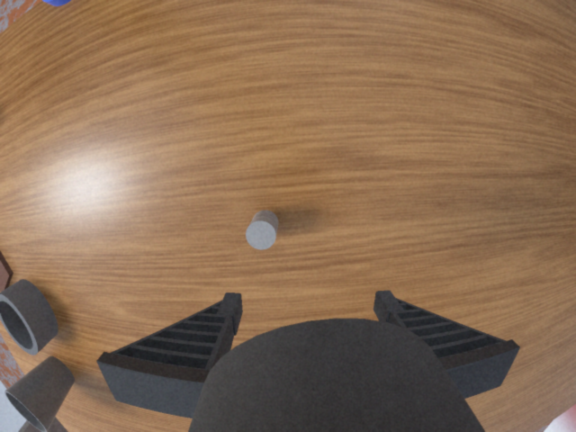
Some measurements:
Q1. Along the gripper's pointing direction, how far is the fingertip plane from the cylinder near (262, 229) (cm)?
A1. Approximately 6.8 cm

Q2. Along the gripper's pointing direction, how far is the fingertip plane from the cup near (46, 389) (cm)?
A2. Approximately 5.4 cm

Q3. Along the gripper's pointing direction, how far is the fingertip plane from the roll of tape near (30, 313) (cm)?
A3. Approximately 7.4 cm

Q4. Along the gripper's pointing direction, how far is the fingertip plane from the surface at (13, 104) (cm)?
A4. Approximately 10.1 cm

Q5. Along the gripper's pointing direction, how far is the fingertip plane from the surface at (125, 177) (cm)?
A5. Approximately 10.1 cm

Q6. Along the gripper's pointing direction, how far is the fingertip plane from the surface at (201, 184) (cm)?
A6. Approximately 9.9 cm

